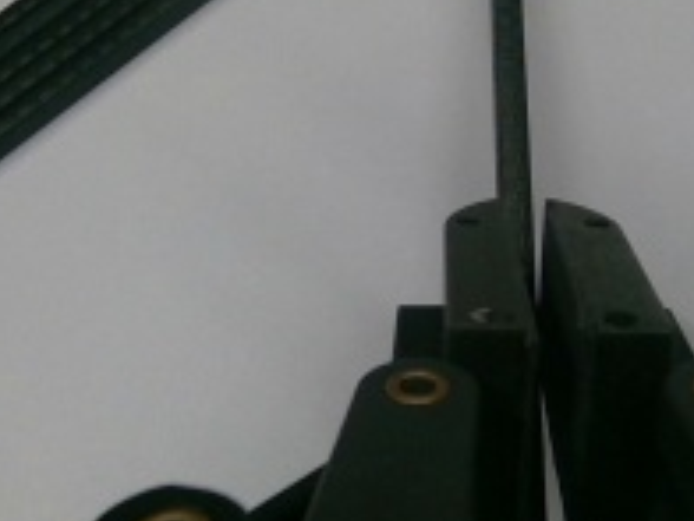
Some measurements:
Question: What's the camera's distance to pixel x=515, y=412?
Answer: 76 mm

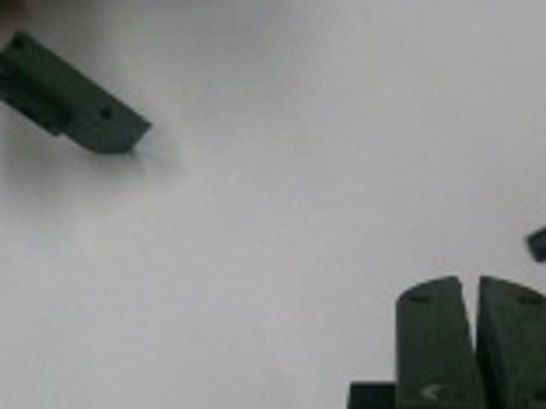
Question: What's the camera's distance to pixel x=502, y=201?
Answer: 195 mm

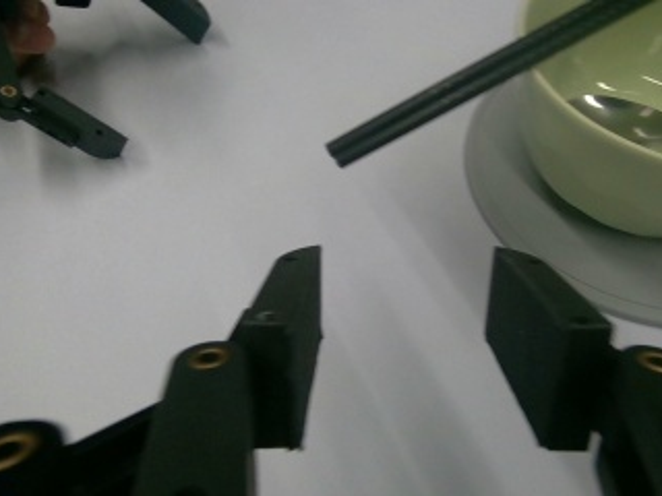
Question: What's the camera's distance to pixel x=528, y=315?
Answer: 79 mm

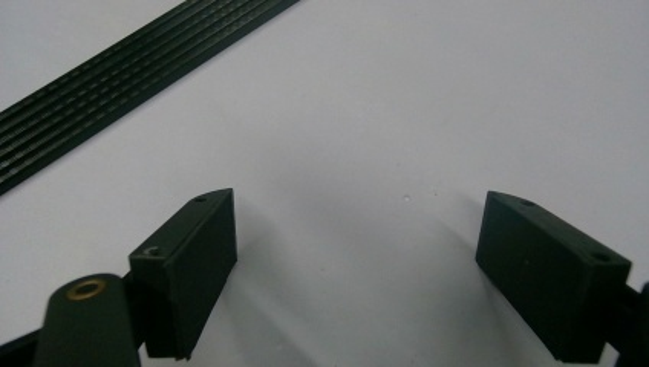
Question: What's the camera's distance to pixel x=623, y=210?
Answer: 114 mm

